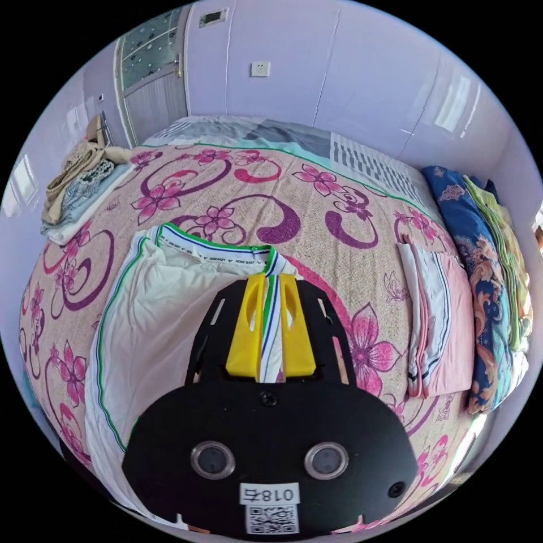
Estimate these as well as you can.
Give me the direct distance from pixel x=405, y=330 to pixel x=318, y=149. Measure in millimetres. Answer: 643 mm
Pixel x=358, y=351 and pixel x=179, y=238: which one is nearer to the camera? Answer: pixel x=358, y=351
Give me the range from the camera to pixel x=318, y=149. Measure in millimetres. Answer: 482 mm
